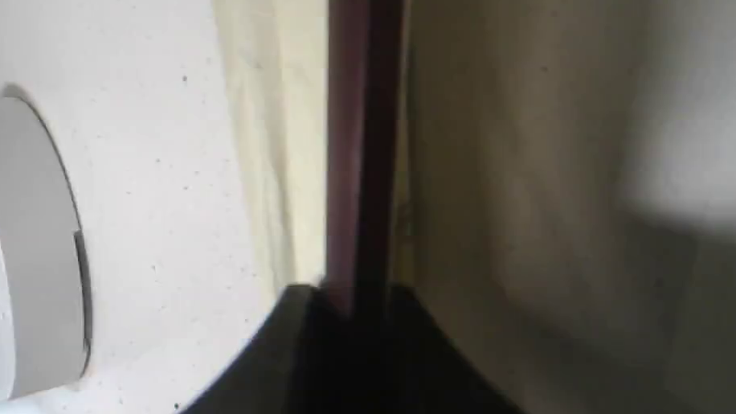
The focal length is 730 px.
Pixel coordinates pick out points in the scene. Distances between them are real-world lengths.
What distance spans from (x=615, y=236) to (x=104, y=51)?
7.84 inches

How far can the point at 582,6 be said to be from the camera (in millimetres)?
101

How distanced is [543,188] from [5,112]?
0.291 meters

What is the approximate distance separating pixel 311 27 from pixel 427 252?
0.053m

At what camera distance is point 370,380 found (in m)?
0.098

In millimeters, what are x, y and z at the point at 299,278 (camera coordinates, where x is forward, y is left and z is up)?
(176, 16, -17)

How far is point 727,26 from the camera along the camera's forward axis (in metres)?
0.086

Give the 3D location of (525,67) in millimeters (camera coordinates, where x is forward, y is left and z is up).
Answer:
(111, -24, 21)

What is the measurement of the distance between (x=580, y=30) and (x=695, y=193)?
2.7 cm

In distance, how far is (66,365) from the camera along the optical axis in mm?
333

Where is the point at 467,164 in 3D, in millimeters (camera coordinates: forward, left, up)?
(125, -17, 7)

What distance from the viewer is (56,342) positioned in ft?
1.049

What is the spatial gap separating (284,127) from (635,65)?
0.294ft

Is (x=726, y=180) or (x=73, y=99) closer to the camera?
(x=726, y=180)

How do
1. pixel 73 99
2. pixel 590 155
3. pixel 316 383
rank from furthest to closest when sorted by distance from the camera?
1. pixel 73 99
2. pixel 590 155
3. pixel 316 383

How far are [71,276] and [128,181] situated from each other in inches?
3.15

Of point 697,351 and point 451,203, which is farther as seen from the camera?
point 451,203

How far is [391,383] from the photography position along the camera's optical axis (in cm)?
9.0

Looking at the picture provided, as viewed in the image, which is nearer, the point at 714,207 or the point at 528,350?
the point at 714,207

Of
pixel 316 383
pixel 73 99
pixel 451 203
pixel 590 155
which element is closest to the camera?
pixel 316 383

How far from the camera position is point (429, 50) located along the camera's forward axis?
0.414ft

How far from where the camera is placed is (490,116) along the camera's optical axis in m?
0.118

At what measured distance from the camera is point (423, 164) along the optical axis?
0.134 metres
